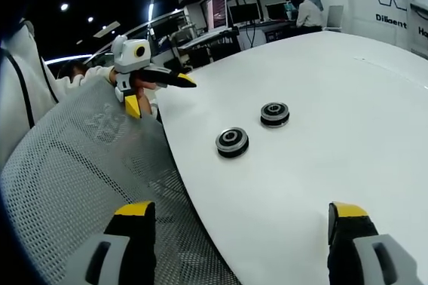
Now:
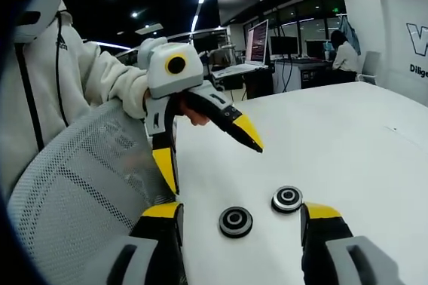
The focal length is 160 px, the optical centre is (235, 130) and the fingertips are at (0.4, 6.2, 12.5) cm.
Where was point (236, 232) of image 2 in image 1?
[233, 148]
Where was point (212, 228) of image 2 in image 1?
[210, 155]
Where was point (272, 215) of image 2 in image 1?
[263, 129]
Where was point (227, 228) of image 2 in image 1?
[225, 146]
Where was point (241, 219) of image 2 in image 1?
[236, 135]
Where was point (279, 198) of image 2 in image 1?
[266, 111]
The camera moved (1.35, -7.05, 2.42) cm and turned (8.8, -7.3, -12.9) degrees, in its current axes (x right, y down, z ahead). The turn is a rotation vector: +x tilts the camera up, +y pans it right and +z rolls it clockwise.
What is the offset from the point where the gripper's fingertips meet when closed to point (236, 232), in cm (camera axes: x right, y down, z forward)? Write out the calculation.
Match in image 1: (233, 148)
Lens distortion: too large to triangulate
Depth ≈ 16.4 cm
Right of the camera ≈ 0.0 cm
Down from the camera ≈ 12.3 cm
Offset = (right, down, depth) − fingertips = (0.0, 12.3, 16.4) − (0.4, 6.2, 12.5) = (-0.4, 6.1, 3.9) cm
Would the fingertips close on that exact spot? no
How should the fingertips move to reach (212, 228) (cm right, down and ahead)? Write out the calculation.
Match in image 1: (210, 155)
Lens distortion: too large to triangulate
Depth ≈ 18.7 cm
Right of the camera ≈ -3.1 cm
Down from the camera ≈ 13.3 cm
Offset = (right, down, depth) − fingertips = (-3.1, 13.3, 18.7) − (0.4, 6.2, 12.5) = (-3.5, 7.1, 6.2) cm
Would the fingertips close on that exact spot? no
